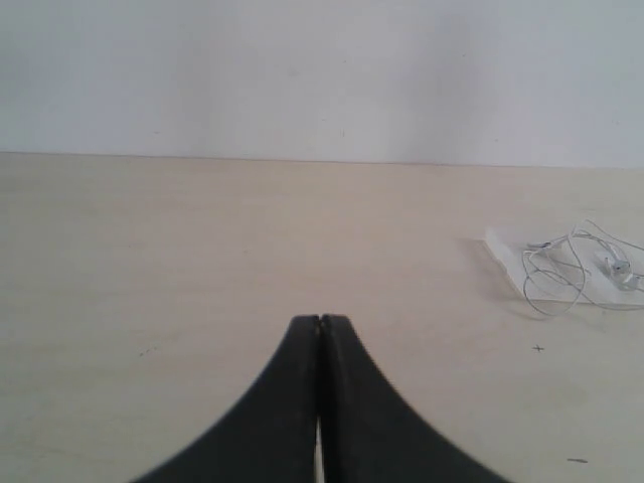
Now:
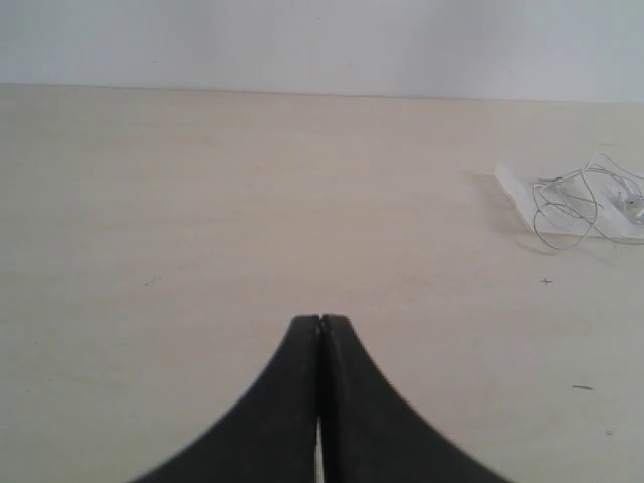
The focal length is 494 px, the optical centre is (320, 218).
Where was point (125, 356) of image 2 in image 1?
[116, 430]
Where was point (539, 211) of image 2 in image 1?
[528, 278]
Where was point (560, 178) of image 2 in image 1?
[549, 244]
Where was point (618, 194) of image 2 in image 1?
[605, 260]
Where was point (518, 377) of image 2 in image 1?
[513, 450]
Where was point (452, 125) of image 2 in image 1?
[442, 191]
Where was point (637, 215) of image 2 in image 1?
[624, 281]
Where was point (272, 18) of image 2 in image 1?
[269, 92]
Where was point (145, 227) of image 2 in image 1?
[141, 295]
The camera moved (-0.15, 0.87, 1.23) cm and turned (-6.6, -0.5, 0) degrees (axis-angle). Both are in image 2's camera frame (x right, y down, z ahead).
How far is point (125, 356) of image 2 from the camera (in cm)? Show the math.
Match in image 1: (116, 430)
Lens distortion: small
Corrected for the turn = (116, 430) rotated by (6.6, 0.5, 0) degrees = (129, 365)
Shift in y = 365 - 356 = 9 px, too small to triangulate
Depth by eye ~ 31.1 cm
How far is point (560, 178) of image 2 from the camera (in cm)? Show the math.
Match in image 1: (549, 244)
Lens distortion: small
Corrected for the turn = (549, 244) rotated by (6.6, 0.5, 0) degrees = (554, 187)
Shift in y = 187 - 178 = 9 px, too small to triangulate
Depth by eye ~ 56.7 cm
